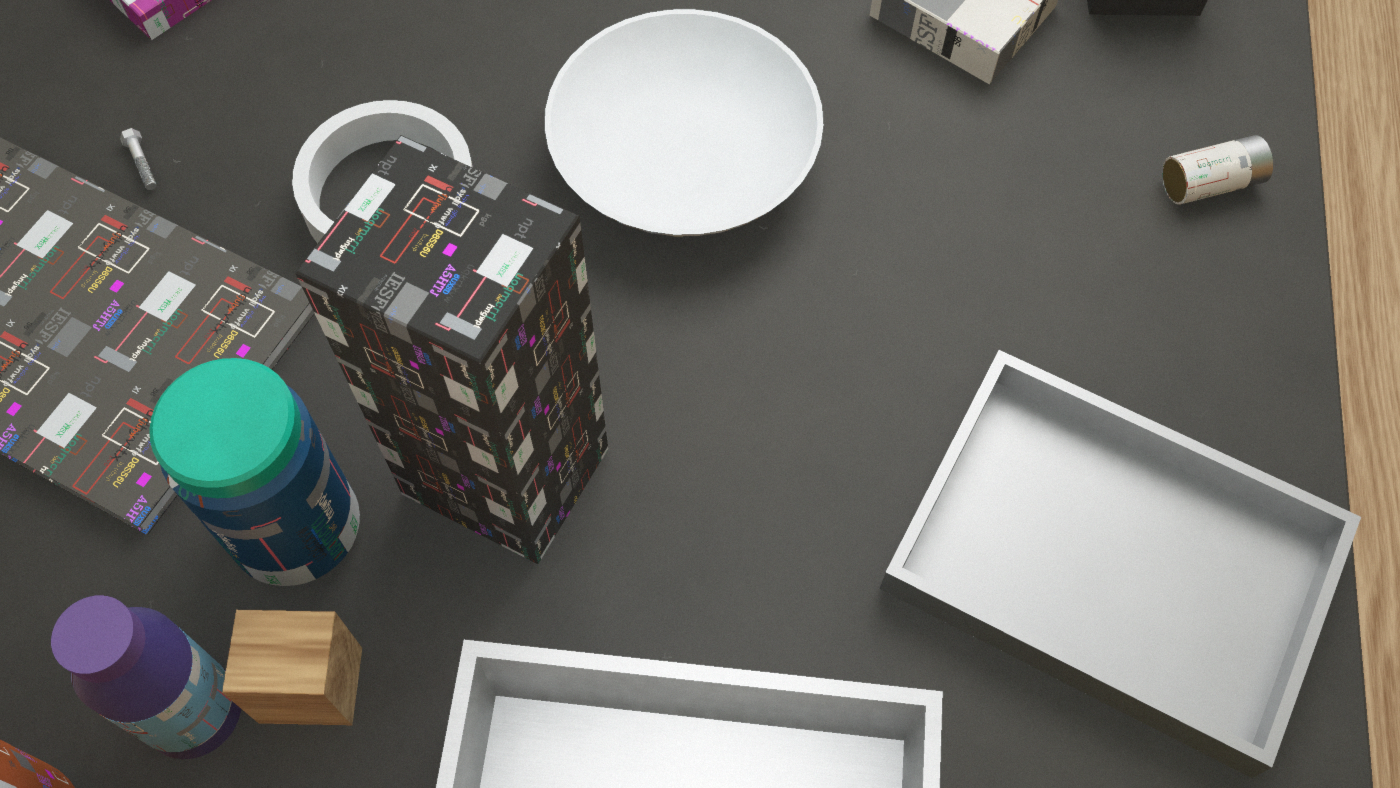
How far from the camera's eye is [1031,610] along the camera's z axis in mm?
645

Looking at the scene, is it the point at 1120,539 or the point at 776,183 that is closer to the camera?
the point at 1120,539

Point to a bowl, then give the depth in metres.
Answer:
(683, 122), 0.766 metres

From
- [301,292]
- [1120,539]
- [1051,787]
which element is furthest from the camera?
[301,292]

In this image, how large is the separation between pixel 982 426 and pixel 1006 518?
4.9 centimetres

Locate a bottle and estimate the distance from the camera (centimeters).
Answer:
(145, 676), 53.6 centimeters

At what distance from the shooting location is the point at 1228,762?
0.614 metres

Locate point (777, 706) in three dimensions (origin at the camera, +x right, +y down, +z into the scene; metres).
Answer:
(0.033, 0.132, 0.588)

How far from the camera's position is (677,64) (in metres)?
0.775

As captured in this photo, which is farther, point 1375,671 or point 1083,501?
point 1375,671

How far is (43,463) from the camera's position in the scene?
26.16 inches

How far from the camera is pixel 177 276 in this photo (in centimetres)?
71.1

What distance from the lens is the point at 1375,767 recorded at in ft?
5.094

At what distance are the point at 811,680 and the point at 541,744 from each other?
5.19 inches

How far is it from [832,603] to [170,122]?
1.467 ft

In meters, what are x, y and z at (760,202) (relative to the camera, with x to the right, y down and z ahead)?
(0.032, -0.100, 0.729)

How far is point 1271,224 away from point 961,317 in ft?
0.590

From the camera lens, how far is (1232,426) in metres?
0.691

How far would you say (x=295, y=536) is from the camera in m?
0.601
